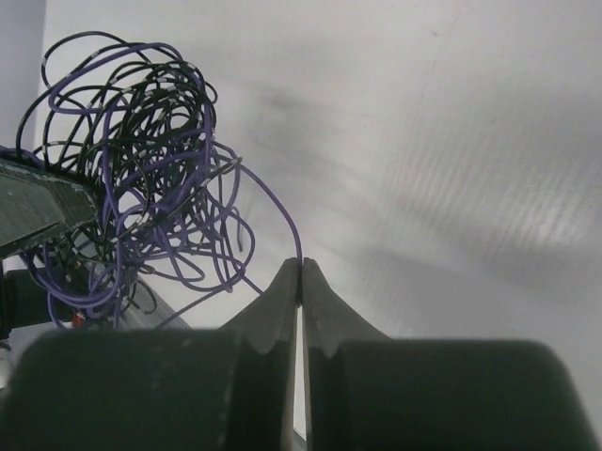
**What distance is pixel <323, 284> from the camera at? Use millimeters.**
114 mm.

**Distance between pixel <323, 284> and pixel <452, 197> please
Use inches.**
3.3 in.

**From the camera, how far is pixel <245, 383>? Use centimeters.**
3.5 cm.

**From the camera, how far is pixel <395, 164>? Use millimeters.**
179 mm.

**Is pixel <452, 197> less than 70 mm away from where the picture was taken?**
No.

